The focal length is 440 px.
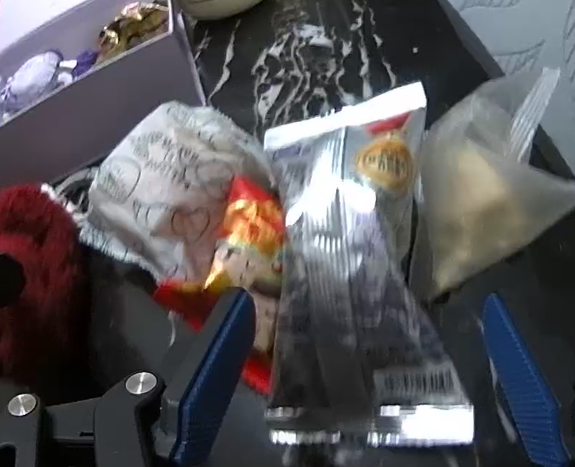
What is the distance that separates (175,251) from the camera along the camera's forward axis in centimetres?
16.2

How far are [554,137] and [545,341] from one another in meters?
0.30

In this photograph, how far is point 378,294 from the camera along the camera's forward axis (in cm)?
11.9

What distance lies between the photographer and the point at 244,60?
309 millimetres

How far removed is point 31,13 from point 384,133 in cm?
46.0

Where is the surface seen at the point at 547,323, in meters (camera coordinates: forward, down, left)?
(0.135, 0.035, -0.090)

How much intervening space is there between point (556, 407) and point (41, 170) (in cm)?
31.0

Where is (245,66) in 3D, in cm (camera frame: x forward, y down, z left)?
(30.4, -12.0, 3.4)

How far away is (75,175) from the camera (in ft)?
0.86

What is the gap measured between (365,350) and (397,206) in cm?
4.4

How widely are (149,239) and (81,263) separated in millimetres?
70

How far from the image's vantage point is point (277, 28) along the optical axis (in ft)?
1.09

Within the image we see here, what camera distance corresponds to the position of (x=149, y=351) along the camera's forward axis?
0.18 metres

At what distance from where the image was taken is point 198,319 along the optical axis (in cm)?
15.2

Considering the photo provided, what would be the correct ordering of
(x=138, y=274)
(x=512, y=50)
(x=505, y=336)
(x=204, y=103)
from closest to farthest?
(x=505, y=336)
(x=138, y=274)
(x=204, y=103)
(x=512, y=50)

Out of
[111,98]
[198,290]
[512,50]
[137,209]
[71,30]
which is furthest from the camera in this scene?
[71,30]

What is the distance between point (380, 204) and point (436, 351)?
46 mm

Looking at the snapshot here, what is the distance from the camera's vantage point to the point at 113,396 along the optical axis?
0.08 metres

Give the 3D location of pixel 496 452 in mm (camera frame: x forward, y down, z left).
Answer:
(116, 72, -62)

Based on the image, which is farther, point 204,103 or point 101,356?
point 204,103

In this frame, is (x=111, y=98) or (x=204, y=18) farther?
(x=204, y=18)

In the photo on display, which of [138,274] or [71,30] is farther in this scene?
[71,30]

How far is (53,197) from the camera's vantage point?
24.9cm
